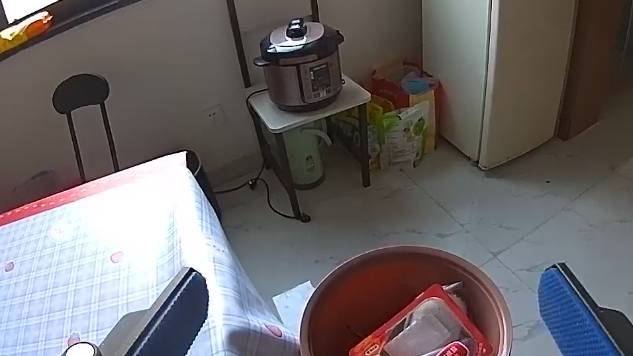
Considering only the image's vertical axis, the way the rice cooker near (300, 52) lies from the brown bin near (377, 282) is up.
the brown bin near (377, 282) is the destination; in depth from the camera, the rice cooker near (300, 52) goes closer
